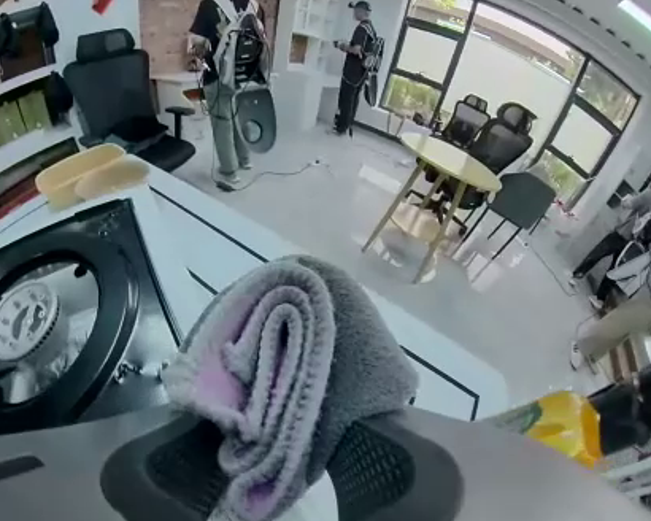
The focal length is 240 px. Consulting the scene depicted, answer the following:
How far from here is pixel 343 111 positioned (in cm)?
329.3

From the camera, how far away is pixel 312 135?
3061 mm

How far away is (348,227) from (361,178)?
900 mm

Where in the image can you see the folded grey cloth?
[300,339]

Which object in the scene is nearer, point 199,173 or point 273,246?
point 273,246

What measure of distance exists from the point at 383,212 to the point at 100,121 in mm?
2169

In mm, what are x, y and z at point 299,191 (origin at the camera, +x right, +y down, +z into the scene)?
(-213, -593, 2019)

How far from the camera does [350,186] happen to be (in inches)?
90.20

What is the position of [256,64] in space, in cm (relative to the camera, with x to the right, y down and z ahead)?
(-38.9, -126.8, 126.7)

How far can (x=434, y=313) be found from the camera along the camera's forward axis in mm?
1479

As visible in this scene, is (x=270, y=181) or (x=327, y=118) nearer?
(x=270, y=181)

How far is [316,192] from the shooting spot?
2068 mm

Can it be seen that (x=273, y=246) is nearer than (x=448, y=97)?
Yes

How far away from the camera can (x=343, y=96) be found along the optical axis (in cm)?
316.7

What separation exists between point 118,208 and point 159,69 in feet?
8.852

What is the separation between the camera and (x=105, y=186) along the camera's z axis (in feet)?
0.945

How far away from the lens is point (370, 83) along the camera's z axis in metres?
3.030

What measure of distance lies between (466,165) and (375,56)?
103.53 inches
